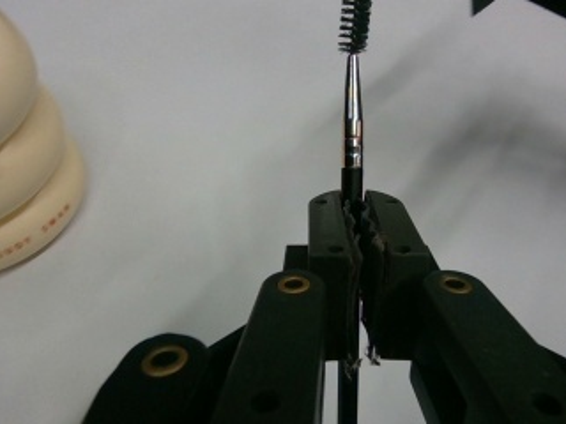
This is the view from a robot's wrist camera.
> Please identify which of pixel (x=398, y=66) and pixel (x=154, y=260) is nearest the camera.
Pixel (x=154, y=260)
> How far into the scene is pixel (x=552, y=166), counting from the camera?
29.4 centimeters
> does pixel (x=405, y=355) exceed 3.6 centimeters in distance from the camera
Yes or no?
Yes
